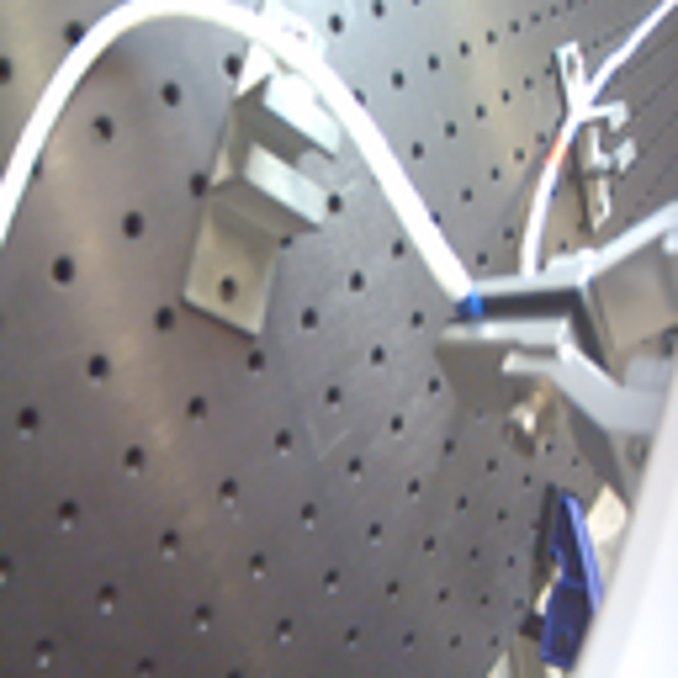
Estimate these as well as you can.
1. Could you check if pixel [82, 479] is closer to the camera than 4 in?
nope
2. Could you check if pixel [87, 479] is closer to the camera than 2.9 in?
nope
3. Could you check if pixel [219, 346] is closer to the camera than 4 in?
nope
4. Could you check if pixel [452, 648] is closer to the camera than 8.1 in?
nope
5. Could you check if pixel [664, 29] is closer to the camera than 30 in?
yep
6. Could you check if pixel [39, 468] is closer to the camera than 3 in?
nope
